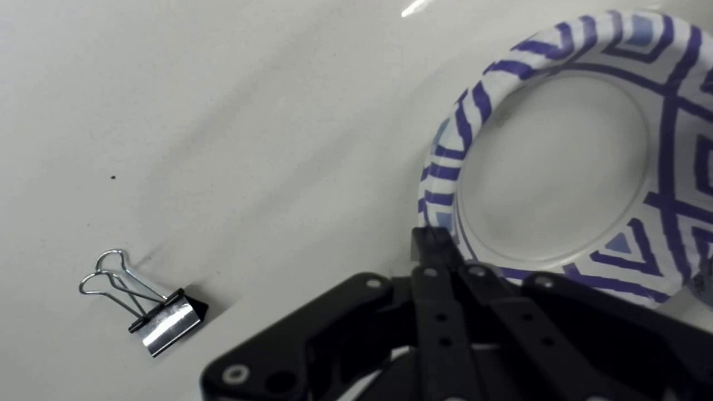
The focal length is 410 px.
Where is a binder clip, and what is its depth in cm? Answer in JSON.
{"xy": [162, 324], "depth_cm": 20.4}
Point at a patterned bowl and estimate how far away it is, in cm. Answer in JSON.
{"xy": [565, 188], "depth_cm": 22.1}
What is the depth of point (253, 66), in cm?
17.8
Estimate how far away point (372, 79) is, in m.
0.188
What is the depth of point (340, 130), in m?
0.194
